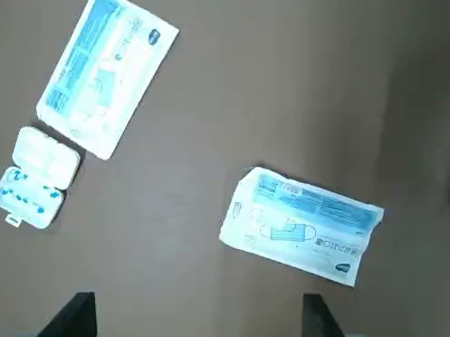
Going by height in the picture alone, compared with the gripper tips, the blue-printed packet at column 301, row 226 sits higher.
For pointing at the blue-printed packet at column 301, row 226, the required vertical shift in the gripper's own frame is down.
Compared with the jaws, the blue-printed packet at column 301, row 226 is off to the right.
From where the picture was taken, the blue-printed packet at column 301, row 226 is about 58.0 centimeters away.
